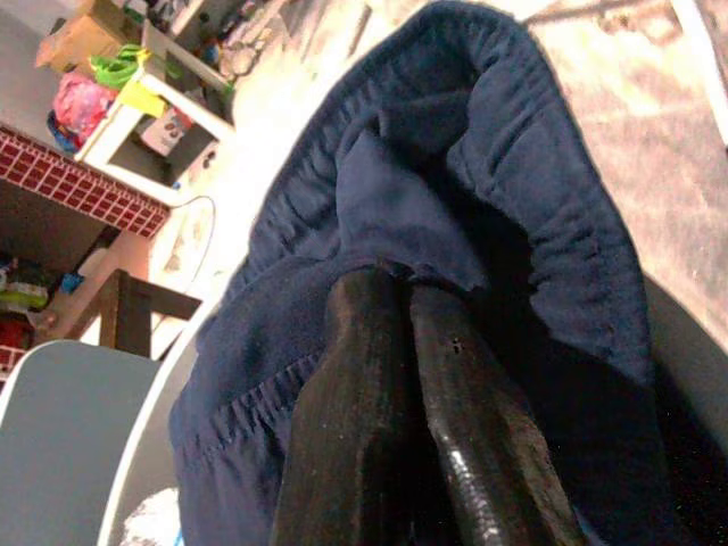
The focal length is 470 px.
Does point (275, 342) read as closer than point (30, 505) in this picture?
Yes

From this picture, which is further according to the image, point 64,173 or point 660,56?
point 64,173

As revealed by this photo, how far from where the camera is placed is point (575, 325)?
0.094 metres

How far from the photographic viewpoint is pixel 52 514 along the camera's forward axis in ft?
1.042

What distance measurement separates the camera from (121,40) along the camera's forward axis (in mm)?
1474

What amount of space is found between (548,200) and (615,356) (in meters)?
0.033

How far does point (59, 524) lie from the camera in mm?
317

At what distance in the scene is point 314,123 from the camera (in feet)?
0.459

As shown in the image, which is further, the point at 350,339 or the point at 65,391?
the point at 65,391

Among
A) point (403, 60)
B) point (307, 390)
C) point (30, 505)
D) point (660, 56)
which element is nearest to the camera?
point (307, 390)

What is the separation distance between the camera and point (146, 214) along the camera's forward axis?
173.2cm

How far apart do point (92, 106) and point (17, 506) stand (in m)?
1.499

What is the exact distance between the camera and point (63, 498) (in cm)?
32.7

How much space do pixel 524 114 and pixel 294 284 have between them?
6.2cm

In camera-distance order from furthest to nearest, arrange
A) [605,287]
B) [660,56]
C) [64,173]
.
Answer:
[64,173], [660,56], [605,287]

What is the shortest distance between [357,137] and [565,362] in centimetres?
7.7

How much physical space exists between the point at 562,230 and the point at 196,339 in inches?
9.62

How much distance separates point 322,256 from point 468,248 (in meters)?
0.049

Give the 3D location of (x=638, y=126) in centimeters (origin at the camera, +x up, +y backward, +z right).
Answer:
(22.9, -72.5, 42.7)

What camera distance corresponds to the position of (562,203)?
0.304ft

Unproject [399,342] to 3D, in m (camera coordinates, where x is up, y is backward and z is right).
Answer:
(-0.010, -0.065, 0.004)

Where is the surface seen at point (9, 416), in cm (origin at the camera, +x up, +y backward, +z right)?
(-10.7, -33.7, -26.3)

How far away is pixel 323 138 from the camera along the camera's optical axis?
5.46 inches
